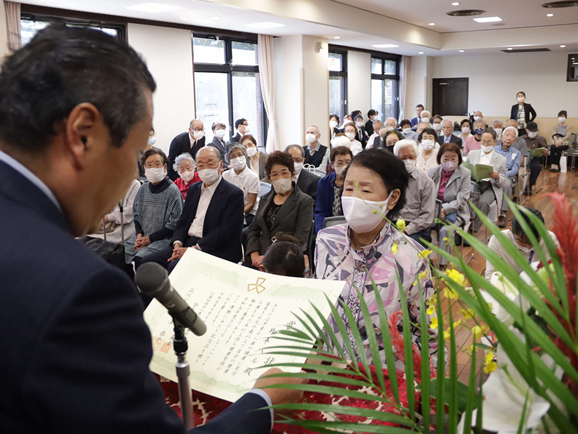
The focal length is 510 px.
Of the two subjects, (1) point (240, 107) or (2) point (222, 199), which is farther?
(1) point (240, 107)

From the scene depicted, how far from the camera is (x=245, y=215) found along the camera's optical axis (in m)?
5.14

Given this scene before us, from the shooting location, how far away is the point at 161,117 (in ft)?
28.4

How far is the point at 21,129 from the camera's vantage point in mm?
672

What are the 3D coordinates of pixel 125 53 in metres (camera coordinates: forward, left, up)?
(0.75, 0.24, 0.24)

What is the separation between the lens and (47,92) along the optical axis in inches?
26.3

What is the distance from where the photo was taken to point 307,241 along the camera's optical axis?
4033mm

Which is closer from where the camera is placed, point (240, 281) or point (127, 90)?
point (127, 90)

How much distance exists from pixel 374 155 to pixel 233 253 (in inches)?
85.4

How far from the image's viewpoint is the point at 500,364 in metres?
0.53

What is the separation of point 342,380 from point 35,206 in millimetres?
450

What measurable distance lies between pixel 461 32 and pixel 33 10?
36.4 feet

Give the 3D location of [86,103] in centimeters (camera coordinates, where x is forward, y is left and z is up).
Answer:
(67, 27, 15)

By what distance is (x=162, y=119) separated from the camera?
867cm

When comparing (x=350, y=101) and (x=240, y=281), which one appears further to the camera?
(x=350, y=101)

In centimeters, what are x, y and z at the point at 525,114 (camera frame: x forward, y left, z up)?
(1330, -629, 271)

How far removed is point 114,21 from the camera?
7.86m

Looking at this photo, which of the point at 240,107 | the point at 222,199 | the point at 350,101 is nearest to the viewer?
the point at 222,199

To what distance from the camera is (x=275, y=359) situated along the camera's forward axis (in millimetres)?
1104

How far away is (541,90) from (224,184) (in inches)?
578

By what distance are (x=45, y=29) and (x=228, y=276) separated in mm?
700

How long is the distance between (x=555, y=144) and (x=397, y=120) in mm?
5332

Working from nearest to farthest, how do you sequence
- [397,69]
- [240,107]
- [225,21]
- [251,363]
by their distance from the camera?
[251,363], [225,21], [240,107], [397,69]
